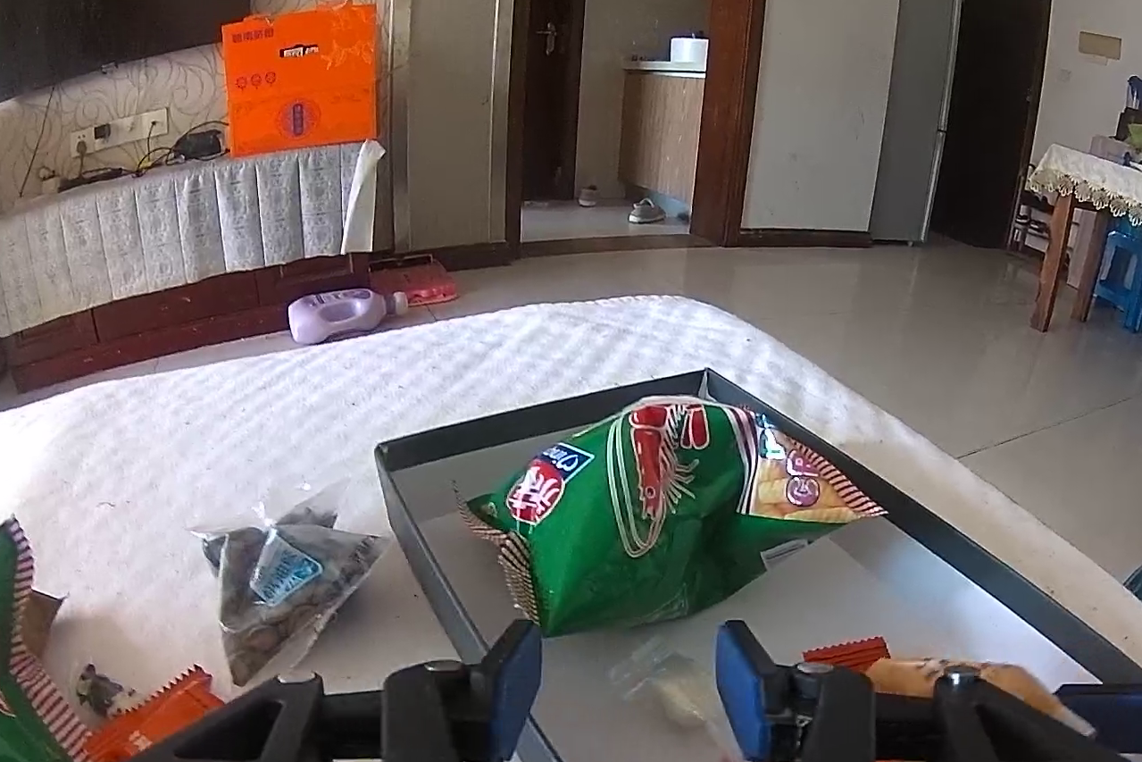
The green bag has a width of 10.2 centimeters.
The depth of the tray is 22.7 centimeters.
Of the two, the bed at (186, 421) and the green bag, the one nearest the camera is the green bag.
